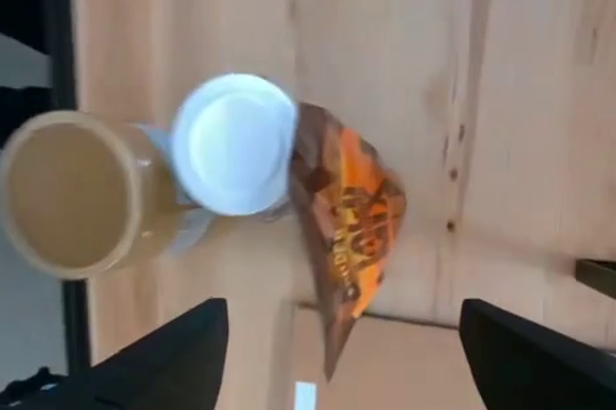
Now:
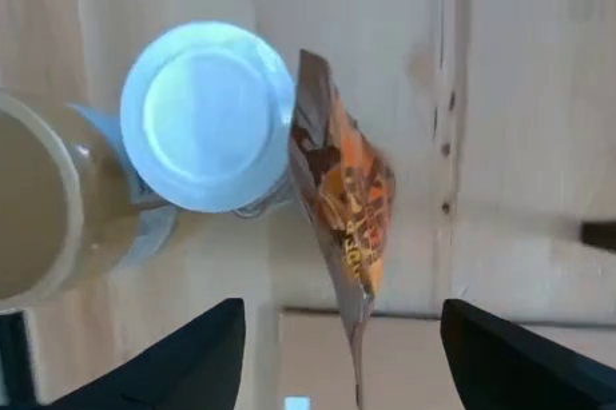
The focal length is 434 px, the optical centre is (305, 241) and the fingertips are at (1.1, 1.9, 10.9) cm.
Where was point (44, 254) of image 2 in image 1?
[110, 237]
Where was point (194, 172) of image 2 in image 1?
[223, 184]
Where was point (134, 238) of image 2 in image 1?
[177, 231]
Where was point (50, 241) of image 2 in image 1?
[115, 227]
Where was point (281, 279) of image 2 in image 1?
[300, 276]
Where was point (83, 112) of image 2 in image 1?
[147, 132]
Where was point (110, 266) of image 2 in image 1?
[157, 252]
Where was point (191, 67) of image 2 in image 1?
[227, 107]
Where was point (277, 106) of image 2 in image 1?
[285, 138]
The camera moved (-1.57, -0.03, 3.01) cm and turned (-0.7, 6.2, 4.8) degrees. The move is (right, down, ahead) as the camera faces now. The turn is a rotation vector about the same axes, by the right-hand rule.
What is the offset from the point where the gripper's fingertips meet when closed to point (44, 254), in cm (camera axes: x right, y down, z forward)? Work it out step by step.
In image 1: (110, 237)
Lens distortion: small
With the camera's turn undone = (110, 237) rotated by (0.7, -6.2, -4.8) degrees = (51, 251)
Shift in x = 51 - 44 = 7 px, too small to triangulate
Depth by eye ≈ 10.7 cm
Right of the camera = (x - centre x) × depth / focal length = (44 - 305) × 10.7 / 434 = -6.4 cm
Down from the camera = (y - centre y) × depth / focal length = (254 - 241) × 10.7 / 434 = 0.3 cm
From the fingertips = (right, down, depth) - fingertips = (-6.4, 0.3, 10.7) - (1.1, 1.9, 10.9) = (-7.5, -1.6, -0.2) cm
Is that point where the fingertips would close? no
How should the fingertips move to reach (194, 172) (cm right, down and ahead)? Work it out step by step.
In image 1: (223, 184)
Lens distortion: small
With the camera's turn undone = (223, 184) rotated by (0.7, -6.2, -4.8) degrees = (168, 186)
Shift in x = 168 - 194 = -26 px
Pixels from centre = 168 - 305 = -137 px
Depth = (focal length × move right - pixels from centre × move ahead) / shift = (434 × (-1.57) - (-137) × 3.01) / (-26) = (-681.38 - (-412.37)) / (-26) = -269.01 / (-26) = 10.3 cm
Right of the camera = (x - centre x) × depth / focal length = (194 - 305) × 10.3 / 434 = -2.6 cm
Down from the camera = (y - centre y) × depth / focal length = (172 - 241) × 10.3 / 434 = -1.6 cm
From the fingertips = (right, down, depth) - fingertips = (-2.6, -1.6, 10.3) - (1.1, 1.9, 10.9) = (-3.7, -3.5, -0.6) cm
Is that point where the fingertips would close? no
